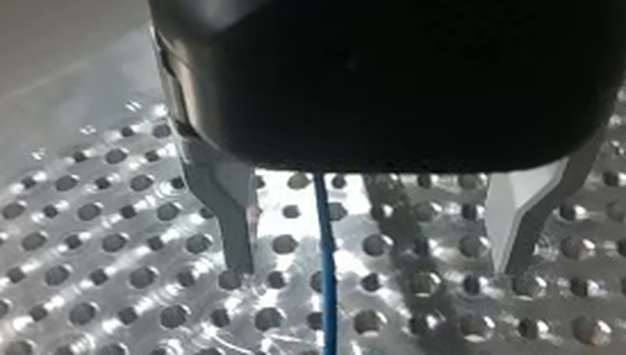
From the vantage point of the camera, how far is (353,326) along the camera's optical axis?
188 millimetres

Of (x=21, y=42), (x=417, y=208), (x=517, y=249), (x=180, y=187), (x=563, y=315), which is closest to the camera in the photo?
(x=517, y=249)

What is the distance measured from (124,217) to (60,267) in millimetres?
27

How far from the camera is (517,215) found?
15.2cm

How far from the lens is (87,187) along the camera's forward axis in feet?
0.814

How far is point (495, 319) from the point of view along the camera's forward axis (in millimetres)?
183

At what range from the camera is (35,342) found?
0.658 feet

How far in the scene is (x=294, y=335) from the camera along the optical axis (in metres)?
0.189

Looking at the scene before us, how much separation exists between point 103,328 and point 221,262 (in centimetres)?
4.0

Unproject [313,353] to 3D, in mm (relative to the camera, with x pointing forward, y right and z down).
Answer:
(184, 0, 48)

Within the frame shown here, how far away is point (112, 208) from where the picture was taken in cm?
23.8

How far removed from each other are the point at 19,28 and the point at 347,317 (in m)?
1.913

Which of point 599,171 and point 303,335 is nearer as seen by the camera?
point 303,335

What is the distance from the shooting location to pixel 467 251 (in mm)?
202

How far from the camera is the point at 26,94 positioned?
11.73 inches

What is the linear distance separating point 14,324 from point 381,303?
110mm

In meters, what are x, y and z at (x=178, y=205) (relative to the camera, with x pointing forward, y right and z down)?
(0.235, -0.046, 0.010)

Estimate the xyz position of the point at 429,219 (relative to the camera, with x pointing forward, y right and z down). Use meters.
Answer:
(0.214, 0.036, 0.013)

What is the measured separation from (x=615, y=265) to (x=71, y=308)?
0.521 feet

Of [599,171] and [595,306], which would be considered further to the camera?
[599,171]

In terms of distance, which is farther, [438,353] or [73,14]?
[73,14]

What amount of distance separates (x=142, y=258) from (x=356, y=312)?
0.073 meters

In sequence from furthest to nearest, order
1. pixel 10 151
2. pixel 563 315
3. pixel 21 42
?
pixel 21 42 → pixel 10 151 → pixel 563 315
